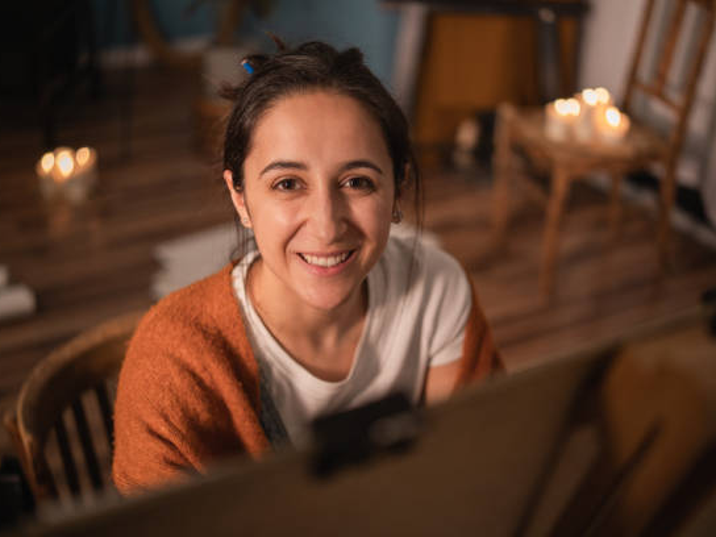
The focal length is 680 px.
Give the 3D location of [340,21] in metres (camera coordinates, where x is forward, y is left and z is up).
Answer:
(3.82, 0.10, 1.38)

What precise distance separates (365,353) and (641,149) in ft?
5.59

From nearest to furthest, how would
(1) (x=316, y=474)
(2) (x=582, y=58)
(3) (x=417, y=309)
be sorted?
(1) (x=316, y=474), (3) (x=417, y=309), (2) (x=582, y=58)

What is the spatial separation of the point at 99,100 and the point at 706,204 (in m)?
3.31

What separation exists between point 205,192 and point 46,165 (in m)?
0.67

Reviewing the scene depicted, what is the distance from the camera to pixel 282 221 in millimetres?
863

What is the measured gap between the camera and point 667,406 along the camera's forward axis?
0.39 meters

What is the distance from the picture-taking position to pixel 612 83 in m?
3.10

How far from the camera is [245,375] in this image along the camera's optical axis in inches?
36.2

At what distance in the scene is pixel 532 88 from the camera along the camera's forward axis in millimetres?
3286

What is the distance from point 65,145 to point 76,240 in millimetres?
972

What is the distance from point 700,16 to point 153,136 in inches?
104

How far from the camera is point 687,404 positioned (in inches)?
15.2

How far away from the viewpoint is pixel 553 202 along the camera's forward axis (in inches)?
91.1

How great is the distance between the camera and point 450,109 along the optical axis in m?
3.36

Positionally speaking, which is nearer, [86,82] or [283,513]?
[283,513]

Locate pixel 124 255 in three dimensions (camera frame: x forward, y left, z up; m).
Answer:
(2.66, 0.91, 0.05)

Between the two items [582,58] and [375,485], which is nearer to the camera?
[375,485]

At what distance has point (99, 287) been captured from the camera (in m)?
2.47

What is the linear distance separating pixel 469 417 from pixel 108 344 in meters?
0.76

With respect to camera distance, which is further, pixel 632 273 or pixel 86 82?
pixel 86 82

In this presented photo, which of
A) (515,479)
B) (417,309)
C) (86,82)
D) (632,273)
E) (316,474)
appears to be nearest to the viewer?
(316,474)

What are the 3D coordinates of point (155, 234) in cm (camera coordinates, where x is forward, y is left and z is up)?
(280, 83, 14)
